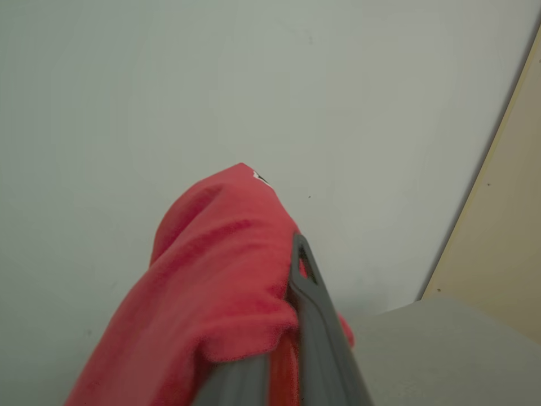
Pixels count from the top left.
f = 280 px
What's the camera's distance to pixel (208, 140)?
About 43.7 cm
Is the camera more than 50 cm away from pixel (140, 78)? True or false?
False
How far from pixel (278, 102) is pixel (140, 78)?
About 20.4 cm
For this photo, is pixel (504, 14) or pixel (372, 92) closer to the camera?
Pixel (372, 92)
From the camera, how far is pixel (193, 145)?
About 42.8 cm
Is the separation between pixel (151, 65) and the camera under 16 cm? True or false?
False
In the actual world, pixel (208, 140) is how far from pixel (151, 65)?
About 11.8 cm
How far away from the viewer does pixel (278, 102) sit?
About 47.1 cm
